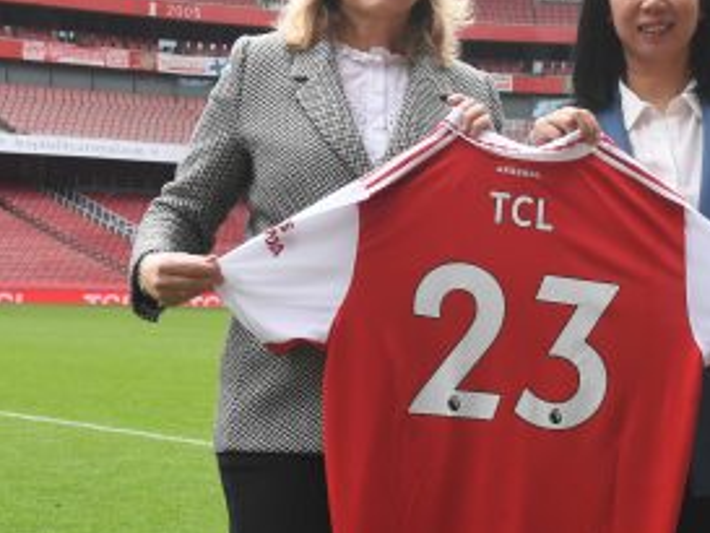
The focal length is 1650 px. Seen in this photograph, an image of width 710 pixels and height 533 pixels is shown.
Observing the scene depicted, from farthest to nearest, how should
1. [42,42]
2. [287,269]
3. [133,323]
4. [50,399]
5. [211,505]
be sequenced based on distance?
[42,42], [133,323], [50,399], [211,505], [287,269]

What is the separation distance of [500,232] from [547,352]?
259 mm

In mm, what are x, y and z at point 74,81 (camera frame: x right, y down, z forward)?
(-8919, -5905, 53752)

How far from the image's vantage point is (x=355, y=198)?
3.24 m

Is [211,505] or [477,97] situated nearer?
[477,97]

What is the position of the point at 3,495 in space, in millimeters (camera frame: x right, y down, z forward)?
(-1947, 1275, 9475)

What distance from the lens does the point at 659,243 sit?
336 cm

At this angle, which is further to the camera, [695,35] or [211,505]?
[211,505]

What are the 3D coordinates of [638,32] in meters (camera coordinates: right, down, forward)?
(0.60, -0.50, 3.45)

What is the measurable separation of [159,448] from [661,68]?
29.0 ft

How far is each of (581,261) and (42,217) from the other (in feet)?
153

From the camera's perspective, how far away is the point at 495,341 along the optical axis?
130 inches

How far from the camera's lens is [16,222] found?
47.6 meters

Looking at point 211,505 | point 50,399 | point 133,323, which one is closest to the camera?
point 211,505

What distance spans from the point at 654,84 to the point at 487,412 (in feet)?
2.71

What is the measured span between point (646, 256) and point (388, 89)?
0.64 metres

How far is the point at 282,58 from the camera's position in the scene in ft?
11.2

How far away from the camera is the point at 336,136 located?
3.35 meters

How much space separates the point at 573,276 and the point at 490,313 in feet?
0.61

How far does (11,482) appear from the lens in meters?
10.0

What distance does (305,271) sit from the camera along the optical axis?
3266 mm

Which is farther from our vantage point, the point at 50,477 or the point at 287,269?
the point at 50,477

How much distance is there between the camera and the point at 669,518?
3.20 metres
